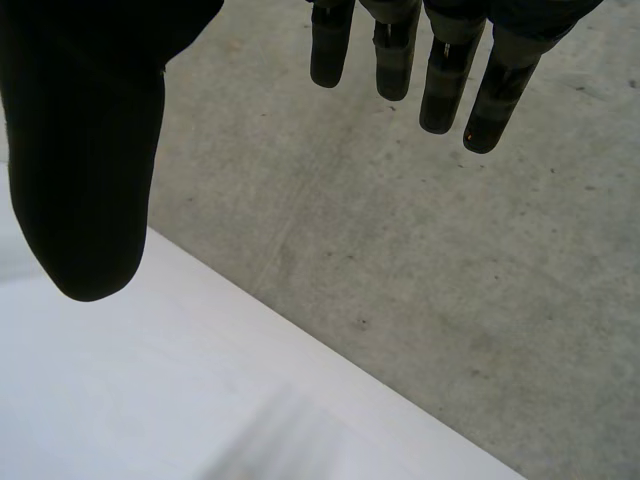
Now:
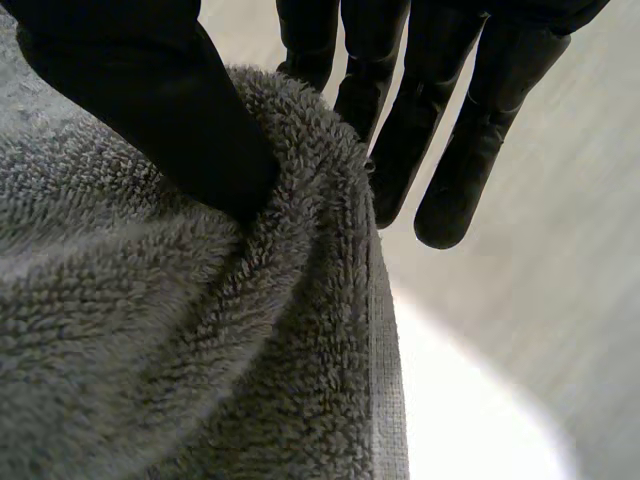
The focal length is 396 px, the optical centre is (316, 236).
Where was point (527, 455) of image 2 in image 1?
out of view
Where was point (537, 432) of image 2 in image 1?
out of view
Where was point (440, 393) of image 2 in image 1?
out of view
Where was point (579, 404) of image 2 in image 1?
out of view
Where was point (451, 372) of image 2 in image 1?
out of view
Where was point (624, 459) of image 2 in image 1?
out of view
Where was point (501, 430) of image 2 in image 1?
out of view
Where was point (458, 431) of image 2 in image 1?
out of view
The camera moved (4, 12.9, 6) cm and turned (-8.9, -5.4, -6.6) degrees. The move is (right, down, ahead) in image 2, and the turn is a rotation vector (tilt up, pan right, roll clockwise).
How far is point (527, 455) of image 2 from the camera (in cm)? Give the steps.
Match in image 1: out of view, so can't triangulate
Depth ≈ 41.4 cm
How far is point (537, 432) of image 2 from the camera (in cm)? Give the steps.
Match in image 1: out of view, so can't triangulate
Depth ≈ 46.7 cm
